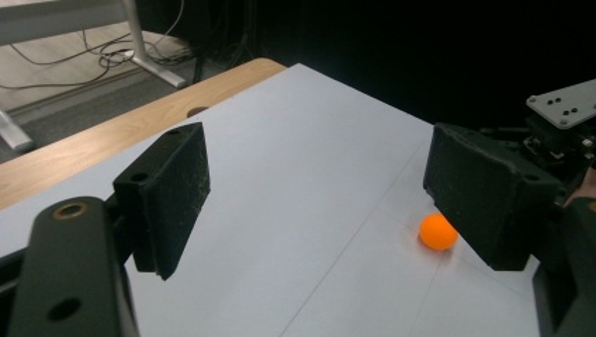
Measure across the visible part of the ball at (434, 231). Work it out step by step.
Actual span ≈ 4.0 cm
Opposite edges: (423, 220), (450, 248)
Apparent span = sqrt((450 - 423)^2 + (248 - 220)^2) = 39 px
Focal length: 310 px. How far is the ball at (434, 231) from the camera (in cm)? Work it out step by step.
Depth = focal length * actual span / apparent span = 310 * 4.0 / 39 = 31.8 cm
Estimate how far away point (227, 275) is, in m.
0.294
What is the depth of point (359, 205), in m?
0.383
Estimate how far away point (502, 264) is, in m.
0.080
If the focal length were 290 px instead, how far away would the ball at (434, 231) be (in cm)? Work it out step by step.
Depth = focal length * actual span / apparent span = 290 * 4.0 / 39 = 29.7 cm
